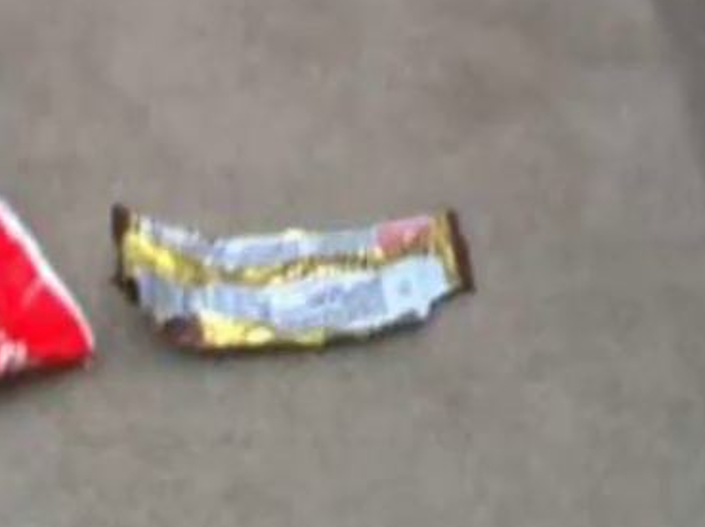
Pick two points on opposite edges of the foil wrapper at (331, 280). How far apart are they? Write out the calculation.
Actual size ≈ 19.3 cm
Opposite edges: (119, 279), (470, 281)
Size in pixels = √((470 − 119)² + (281 − 279)²) = 351 px
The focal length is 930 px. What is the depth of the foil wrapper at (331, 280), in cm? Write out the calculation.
Depth = focal length × actual size / size in pixels = 930 × 19.3 / 351 = 51.1 cm
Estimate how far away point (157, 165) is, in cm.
61.4
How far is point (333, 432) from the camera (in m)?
0.461
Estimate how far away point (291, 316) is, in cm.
50.3
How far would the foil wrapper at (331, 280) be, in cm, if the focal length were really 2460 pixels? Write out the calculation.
Depth = focal length × actual size / size in pixels = 2460 × 19.3 / 351 = 135.3 cm
